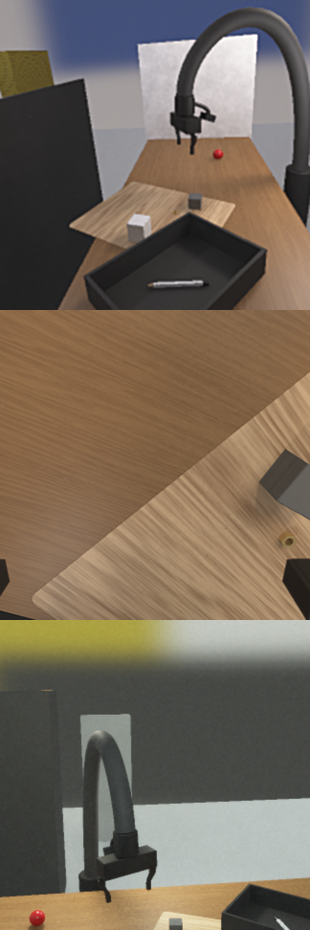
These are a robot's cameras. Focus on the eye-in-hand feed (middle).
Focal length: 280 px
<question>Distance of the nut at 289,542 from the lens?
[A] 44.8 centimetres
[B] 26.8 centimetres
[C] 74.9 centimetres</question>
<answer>B</answer>
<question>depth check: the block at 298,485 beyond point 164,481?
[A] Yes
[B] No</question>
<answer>B</answer>
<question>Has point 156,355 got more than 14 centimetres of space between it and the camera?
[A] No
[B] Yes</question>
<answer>B</answer>
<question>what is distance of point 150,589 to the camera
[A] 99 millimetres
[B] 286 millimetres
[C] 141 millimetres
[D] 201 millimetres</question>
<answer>B</answer>
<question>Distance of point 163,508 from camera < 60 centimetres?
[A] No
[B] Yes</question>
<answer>B</answer>
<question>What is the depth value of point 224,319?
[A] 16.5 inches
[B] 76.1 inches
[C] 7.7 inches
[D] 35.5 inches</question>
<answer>C</answer>
